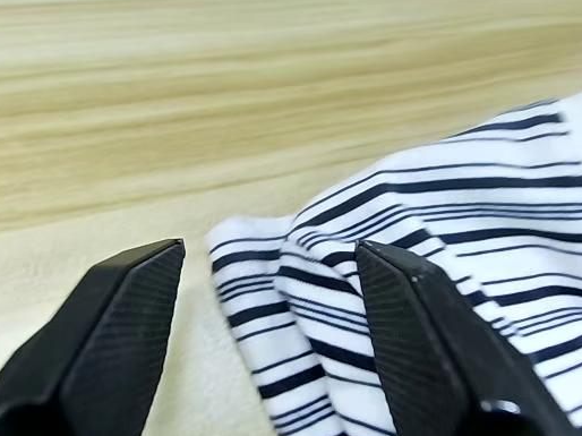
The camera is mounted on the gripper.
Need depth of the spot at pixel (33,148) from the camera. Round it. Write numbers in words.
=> Thirteen centimetres
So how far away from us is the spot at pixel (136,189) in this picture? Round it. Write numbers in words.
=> Thirteen centimetres
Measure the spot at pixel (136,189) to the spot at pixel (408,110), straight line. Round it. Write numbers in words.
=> Thirteen centimetres
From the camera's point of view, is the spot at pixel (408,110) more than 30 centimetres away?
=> No
